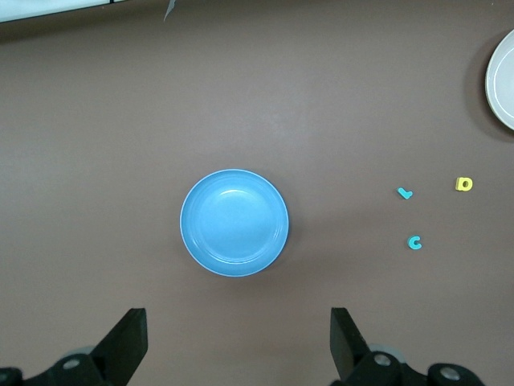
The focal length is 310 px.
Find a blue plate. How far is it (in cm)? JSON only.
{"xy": [234, 220], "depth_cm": 58.1}
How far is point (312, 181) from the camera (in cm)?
57.5
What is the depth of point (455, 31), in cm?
54.0
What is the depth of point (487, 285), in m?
0.58
